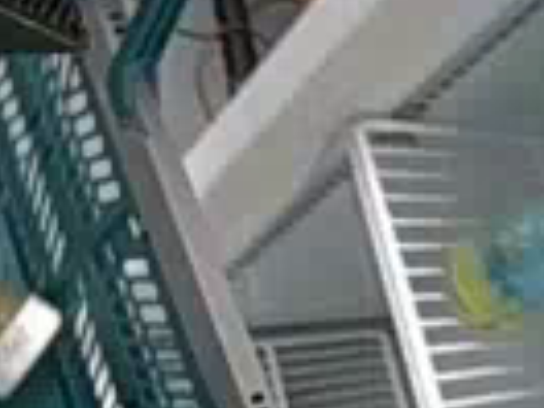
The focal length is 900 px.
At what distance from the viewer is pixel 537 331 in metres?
0.580

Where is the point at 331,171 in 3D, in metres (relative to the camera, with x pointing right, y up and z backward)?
(0.045, 0.024, -0.657)

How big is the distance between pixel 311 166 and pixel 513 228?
0.180 m

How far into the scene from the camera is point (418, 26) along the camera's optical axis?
1.661 ft

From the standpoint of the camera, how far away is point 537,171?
2.178 ft

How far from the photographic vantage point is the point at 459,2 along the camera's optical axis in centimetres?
49.3

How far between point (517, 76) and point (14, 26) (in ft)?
1.527

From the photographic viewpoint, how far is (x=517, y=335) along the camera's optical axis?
0.566 metres

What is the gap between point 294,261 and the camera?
813 mm

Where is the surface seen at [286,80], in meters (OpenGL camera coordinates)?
(0.011, 0.076, -0.560)

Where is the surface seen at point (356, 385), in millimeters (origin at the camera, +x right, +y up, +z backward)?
(101, -214, -1045)

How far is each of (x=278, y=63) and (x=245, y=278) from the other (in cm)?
30.6

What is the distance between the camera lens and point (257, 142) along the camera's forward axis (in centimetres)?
60.2

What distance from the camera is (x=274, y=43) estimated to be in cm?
165.4

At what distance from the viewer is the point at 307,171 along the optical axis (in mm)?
650
